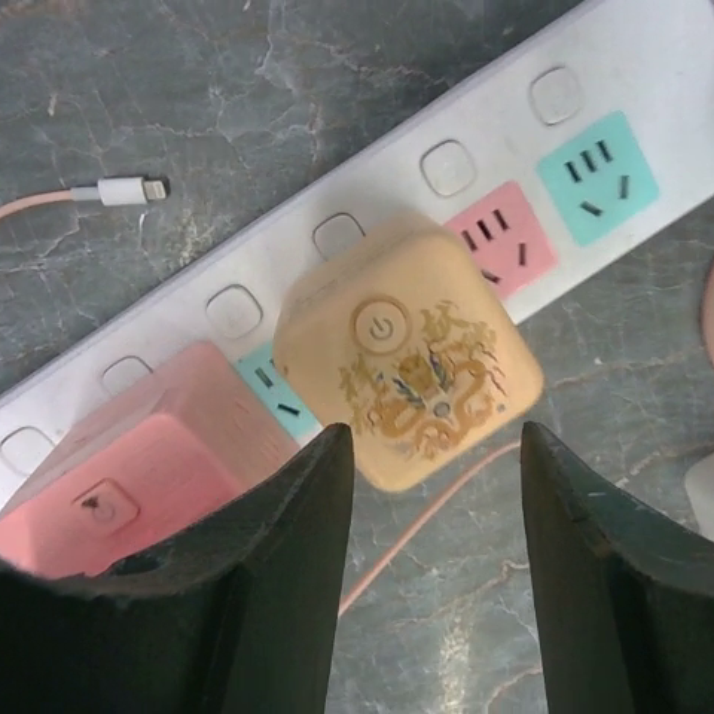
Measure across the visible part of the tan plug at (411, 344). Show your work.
True span ~ 5.5 cm
Endpoints: (313, 411), (493, 290)
Apparent span = sqrt((493 - 313)**2 + (411 - 290)**2) = 217 px
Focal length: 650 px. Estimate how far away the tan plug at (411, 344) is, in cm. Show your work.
Depth = focal length * true span / apparent span = 650 * 5.5 / 217 = 16.5 cm
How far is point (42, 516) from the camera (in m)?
0.159
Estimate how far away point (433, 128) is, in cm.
20.2
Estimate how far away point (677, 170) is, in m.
0.221
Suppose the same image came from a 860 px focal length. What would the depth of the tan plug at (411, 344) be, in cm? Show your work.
Depth = focal length * true span / apparent span = 860 * 5.5 / 217 = 21.8 cm
